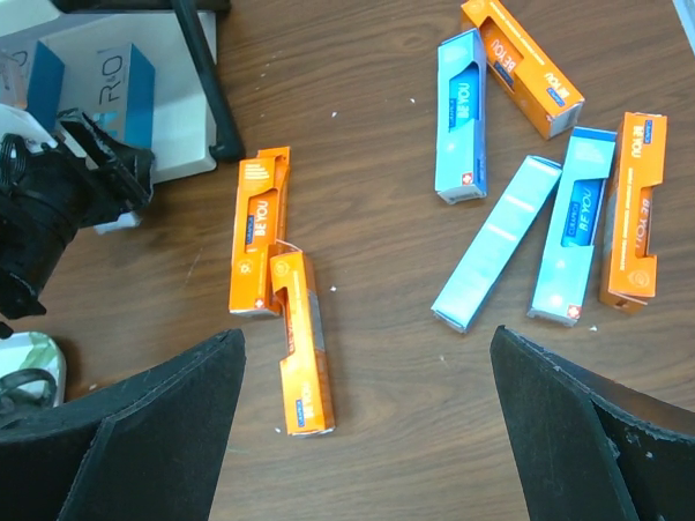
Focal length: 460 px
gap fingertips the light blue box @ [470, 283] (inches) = 9.4
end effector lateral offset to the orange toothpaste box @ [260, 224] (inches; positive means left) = 4.2
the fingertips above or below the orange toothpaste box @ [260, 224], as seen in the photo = below
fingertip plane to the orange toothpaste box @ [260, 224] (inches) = 9.8
